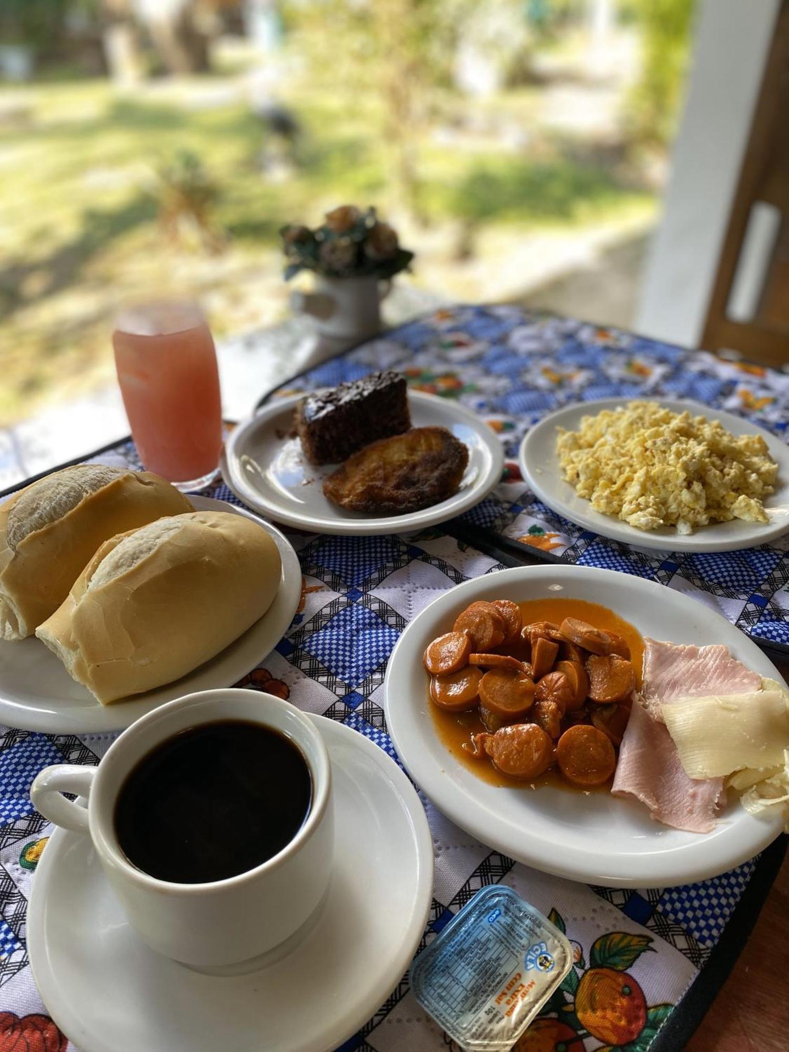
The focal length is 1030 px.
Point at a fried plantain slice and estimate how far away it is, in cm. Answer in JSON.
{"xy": [400, 472], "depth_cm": 65.8}
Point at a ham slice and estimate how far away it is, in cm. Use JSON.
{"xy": [655, 741], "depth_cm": 47.1}
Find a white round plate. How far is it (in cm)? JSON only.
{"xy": [302, 482], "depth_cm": 68.6}
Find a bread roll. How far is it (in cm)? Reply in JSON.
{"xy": [162, 602], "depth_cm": 49.9}
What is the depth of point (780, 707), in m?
0.458
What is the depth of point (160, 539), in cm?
51.7
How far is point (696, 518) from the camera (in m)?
0.615
